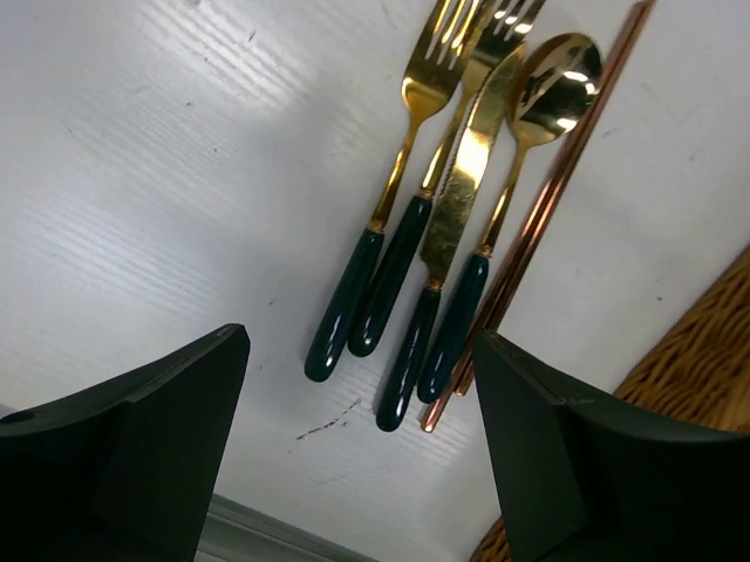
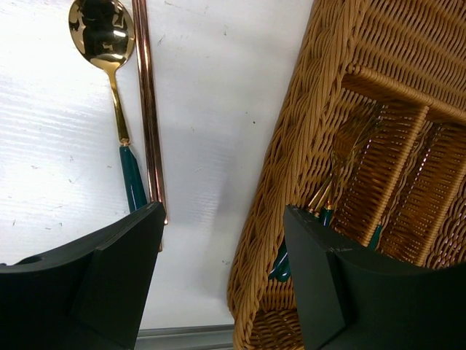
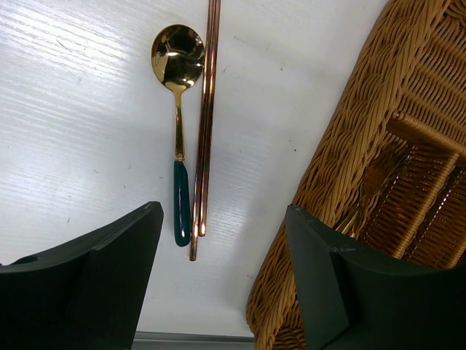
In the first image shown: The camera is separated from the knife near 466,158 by 8.2 inches.
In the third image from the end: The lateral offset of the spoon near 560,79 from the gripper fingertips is 3.2 inches right.
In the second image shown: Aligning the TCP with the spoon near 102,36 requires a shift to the left.
